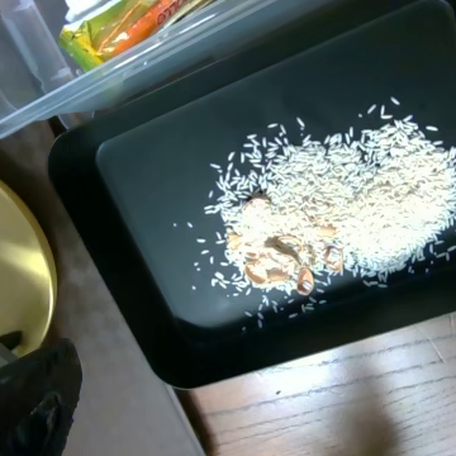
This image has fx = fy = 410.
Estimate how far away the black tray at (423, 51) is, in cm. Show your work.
Physical span ~ 20.2 cm
Edges: (262, 40), (353, 340)
Apparent span = sqrt((353 - 262)**2 + (340 - 40)**2) = 313 px
Depth = focal length * physical span / apparent span = 410 * 20.2 / 313 = 26.5 cm
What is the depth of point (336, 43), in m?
0.247
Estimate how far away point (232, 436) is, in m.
0.341
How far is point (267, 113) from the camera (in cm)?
26.3
